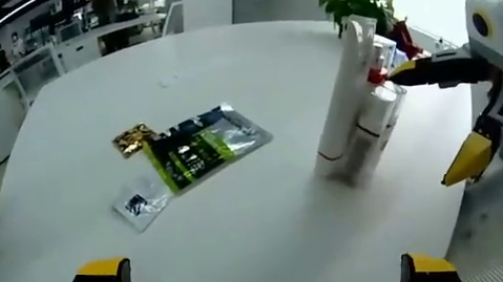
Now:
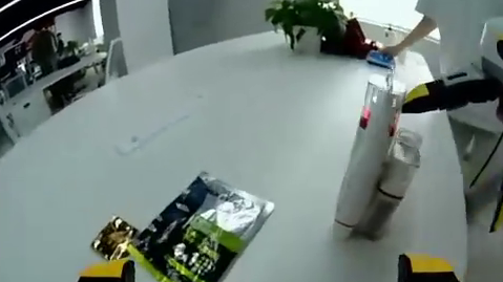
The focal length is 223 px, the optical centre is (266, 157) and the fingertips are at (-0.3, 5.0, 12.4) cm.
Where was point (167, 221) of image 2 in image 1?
[182, 130]
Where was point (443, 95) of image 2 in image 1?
[431, 71]
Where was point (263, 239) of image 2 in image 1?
[254, 157]
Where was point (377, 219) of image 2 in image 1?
[355, 160]
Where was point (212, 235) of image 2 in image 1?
[214, 145]
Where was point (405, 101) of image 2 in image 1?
[396, 71]
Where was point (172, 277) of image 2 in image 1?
[168, 168]
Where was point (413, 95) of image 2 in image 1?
[401, 68]
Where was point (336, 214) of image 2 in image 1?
[319, 147]
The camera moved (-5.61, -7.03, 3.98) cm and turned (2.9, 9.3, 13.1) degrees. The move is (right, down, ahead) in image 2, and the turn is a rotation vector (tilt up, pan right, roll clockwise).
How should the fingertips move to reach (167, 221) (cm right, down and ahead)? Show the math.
In image 1: (182, 130)
Lens distortion: too large to triangulate
Estimated depth ≈ 25.4 cm
Right of the camera ≈ -12.5 cm
Down from the camera ≈ 8.2 cm
Offset = (right, down, depth) - fingertips = (-12.5, 8.2, 25.4) - (-0.3, 5.0, 12.4) = (-12.2, 3.2, 13.0) cm
Is that point where the fingertips would close? no
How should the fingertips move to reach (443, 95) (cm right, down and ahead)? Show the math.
In image 1: (431, 71)
Lens distortion: too large to triangulate
Estimated depth ≈ 17.5 cm
Right of the camera ≈ 18.9 cm
Down from the camera ≈ -6.6 cm
Offset = (right, down, depth) - fingertips = (18.9, -6.6, 17.5) - (-0.3, 5.0, 12.4) = (19.2, -11.6, 5.1) cm
Is that point where the fingertips would close? no
